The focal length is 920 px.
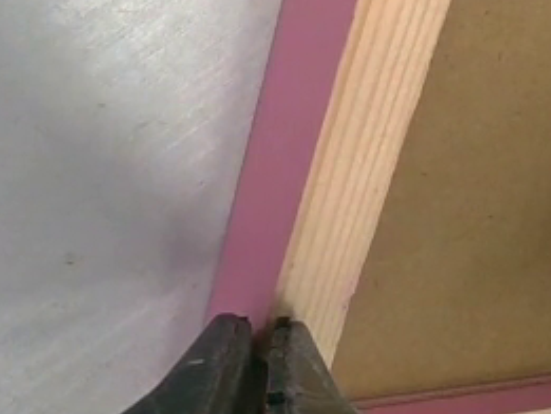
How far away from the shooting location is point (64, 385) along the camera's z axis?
16.1 cm

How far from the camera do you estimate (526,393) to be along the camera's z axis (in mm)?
201

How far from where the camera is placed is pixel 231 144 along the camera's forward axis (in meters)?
0.15

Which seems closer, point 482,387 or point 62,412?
point 62,412

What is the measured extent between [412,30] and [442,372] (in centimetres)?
8.6

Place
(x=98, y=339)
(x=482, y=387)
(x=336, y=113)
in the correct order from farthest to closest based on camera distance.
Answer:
(x=482, y=387), (x=98, y=339), (x=336, y=113)

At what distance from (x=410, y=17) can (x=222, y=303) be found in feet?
0.20

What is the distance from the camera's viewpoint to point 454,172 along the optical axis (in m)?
0.16

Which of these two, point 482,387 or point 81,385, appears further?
point 482,387

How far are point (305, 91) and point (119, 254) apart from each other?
42 mm

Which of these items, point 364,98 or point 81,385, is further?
point 81,385

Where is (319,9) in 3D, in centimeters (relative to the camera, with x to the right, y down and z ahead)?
(0.6, -2.8, 13.3)

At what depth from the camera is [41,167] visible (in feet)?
0.45

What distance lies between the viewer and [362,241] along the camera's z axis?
0.15 meters

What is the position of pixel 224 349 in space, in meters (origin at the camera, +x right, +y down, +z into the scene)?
(-0.007, 0.019, 0.123)

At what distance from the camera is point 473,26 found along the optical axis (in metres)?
0.15

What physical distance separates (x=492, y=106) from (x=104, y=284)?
73 mm

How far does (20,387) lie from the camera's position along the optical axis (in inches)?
6.17

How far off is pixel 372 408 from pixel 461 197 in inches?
1.89

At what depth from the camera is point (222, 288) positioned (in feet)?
0.53

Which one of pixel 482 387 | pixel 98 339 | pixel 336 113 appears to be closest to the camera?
pixel 336 113

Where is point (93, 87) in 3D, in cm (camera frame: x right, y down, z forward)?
(-2.6, -1.7, 13.5)
